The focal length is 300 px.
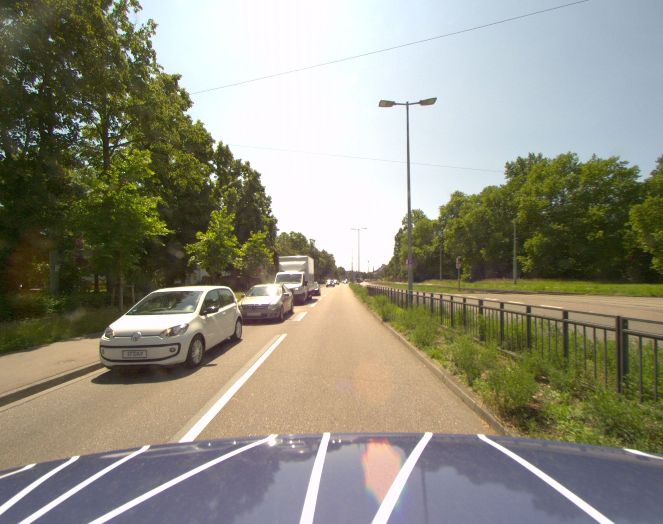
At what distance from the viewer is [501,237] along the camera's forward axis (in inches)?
2356

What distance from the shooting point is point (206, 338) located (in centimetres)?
580

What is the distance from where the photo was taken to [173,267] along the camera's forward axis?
23872 millimetres

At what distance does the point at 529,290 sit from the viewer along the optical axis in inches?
1242

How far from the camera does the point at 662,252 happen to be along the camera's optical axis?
35839mm

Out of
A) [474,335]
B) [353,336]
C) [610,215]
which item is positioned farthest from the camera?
[610,215]

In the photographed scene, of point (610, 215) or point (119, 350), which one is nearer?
point (119, 350)

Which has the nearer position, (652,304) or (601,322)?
(601,322)

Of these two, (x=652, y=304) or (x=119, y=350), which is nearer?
(x=119, y=350)

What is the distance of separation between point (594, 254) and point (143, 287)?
6102 cm

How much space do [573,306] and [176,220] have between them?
2607 centimetres

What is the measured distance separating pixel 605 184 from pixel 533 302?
49186mm

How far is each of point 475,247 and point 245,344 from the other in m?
75.6

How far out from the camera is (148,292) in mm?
17854

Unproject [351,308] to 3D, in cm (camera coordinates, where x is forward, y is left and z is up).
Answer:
(1661, -104, -261)

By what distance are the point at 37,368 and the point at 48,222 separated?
802 centimetres

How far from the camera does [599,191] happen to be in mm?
51345

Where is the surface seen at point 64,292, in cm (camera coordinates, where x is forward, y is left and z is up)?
(1537, 1394, -161)

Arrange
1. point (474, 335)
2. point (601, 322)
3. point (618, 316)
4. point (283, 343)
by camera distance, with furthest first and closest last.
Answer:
point (618, 316) > point (601, 322) > point (283, 343) > point (474, 335)

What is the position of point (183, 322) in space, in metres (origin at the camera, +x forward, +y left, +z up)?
(5.32, 2.69, -1.10)

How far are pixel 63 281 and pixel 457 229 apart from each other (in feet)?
219

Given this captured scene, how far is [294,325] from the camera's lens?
36.1ft

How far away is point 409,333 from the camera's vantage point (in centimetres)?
758
